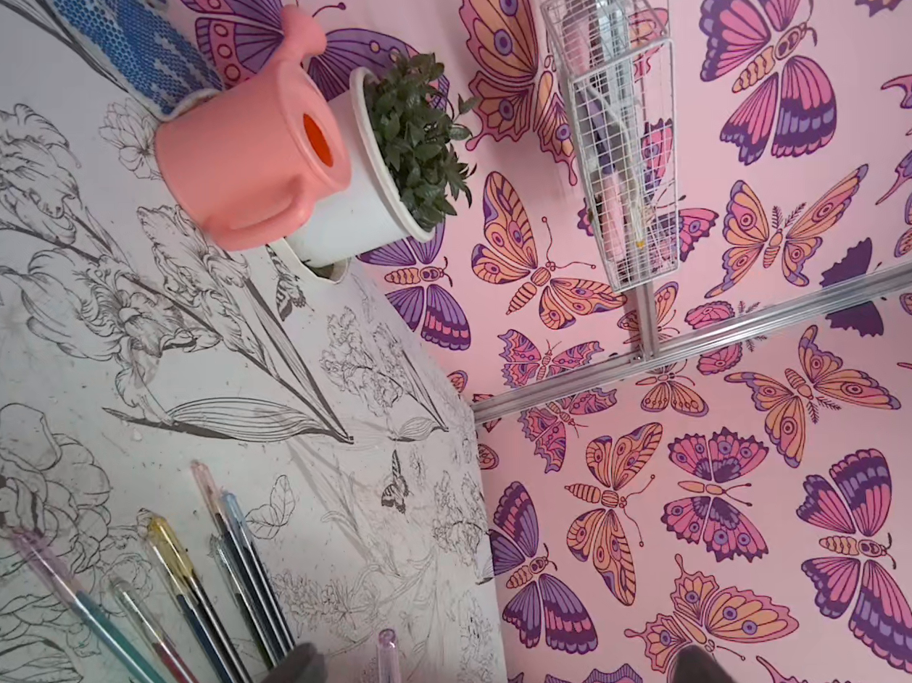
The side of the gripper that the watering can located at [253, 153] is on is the left.
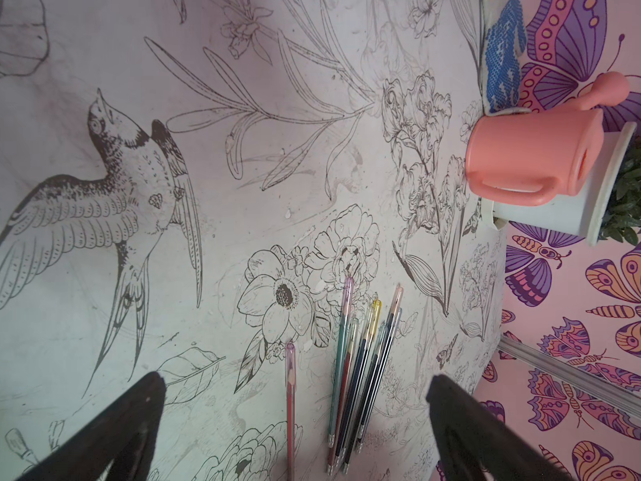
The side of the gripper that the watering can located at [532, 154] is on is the right.
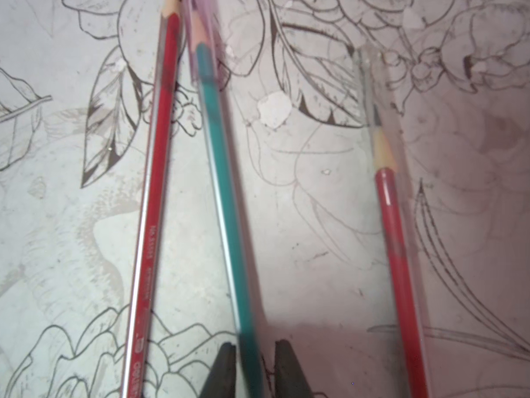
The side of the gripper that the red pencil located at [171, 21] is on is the left.
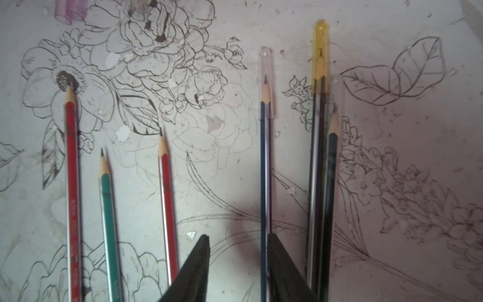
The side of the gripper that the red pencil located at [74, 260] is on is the left.
